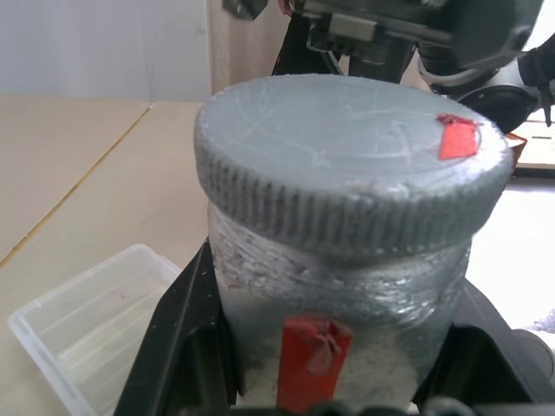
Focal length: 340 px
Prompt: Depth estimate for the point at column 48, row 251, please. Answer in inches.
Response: The camera is separated from the point at column 48, row 251 by 12.0in.

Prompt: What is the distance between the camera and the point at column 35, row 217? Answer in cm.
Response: In camera coordinates, the point at column 35, row 217 has a depth of 34.8cm.

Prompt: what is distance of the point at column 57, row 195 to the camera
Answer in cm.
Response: From the lens, the point at column 57, row 195 is about 38.0cm away.

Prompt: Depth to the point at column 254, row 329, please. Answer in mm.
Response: The point at column 254, row 329 appears at a camera distance of 59mm.

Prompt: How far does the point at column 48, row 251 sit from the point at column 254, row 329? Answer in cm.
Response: The point at column 254, row 329 and the point at column 48, row 251 are 32.0cm apart.

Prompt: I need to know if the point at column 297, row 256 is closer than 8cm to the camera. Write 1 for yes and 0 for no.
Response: 1

